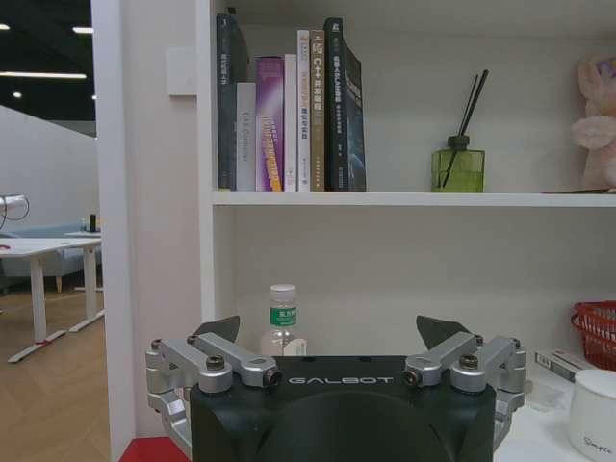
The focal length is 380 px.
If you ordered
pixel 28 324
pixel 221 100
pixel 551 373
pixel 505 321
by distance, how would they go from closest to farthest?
pixel 221 100
pixel 551 373
pixel 505 321
pixel 28 324

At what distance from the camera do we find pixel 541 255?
81.2 centimetres

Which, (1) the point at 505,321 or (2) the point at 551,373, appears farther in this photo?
(1) the point at 505,321

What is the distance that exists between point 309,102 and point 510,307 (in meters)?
0.618

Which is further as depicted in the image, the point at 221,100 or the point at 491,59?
the point at 491,59

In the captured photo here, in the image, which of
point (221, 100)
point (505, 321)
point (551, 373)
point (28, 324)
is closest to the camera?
point (221, 100)

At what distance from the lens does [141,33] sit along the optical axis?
2.368 ft

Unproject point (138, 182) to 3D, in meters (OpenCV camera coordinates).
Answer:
(-0.338, -0.108, 0.746)

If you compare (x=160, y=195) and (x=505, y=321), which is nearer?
(x=160, y=195)

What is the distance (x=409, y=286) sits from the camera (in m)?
0.798

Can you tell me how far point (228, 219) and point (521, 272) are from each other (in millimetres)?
625

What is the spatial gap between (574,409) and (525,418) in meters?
0.090

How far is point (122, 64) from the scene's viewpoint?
2.363 feet

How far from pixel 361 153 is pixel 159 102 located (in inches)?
15.96

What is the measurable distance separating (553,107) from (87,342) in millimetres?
3241

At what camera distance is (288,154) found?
1.905 feet

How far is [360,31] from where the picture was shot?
73.4 cm

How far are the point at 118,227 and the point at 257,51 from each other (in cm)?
43.5

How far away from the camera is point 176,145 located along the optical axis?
0.746 m

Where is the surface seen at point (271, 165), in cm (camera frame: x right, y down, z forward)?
(-5.8, -11.0, 58.2)

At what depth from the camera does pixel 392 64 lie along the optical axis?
0.747 metres

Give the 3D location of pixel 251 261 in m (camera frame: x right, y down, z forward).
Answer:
(-0.117, 0.050, 0.770)

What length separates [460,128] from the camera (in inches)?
29.63
